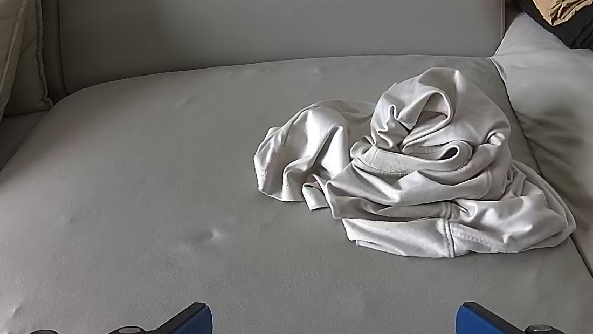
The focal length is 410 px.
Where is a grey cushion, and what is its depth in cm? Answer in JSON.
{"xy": [128, 212], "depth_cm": 39.5}
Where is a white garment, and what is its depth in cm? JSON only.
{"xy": [418, 175], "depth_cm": 34.0}
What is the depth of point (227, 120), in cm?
50.3
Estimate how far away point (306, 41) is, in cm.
62.9
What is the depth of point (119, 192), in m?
0.42
